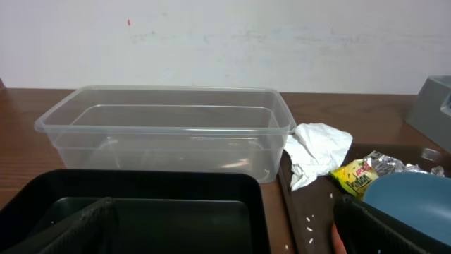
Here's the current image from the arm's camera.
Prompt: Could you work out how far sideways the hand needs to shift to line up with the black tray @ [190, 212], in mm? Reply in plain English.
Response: To line the gripper up with the black tray @ [190, 212], it needs to move 45 mm to the left.

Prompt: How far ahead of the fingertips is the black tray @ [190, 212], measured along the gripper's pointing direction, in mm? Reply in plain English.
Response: Along where the gripper points, the separation between its tips and the black tray @ [190, 212] is 138 mm.

